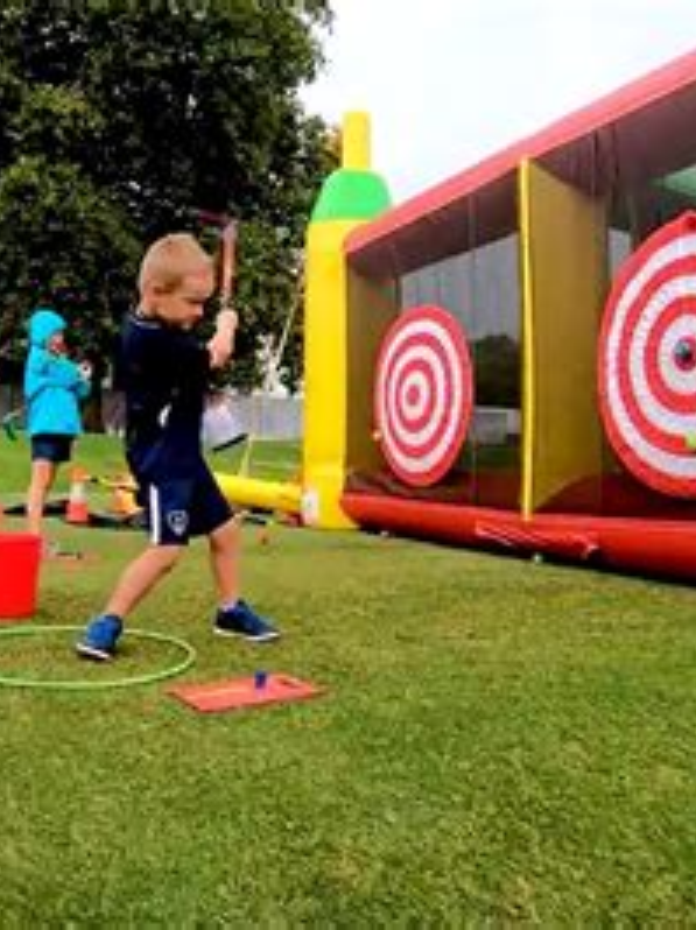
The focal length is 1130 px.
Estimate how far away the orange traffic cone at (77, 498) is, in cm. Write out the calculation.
Endpoints: (82, 468), (76, 525)
True size: about 37.7 cm
Size in pixels = sqrt((82 - 76)^2 + (525 - 468)^2) = 57 px
Distance = focal length * true size / size in pixels = 1130 * 37.7 / 57 = 747.4 cm
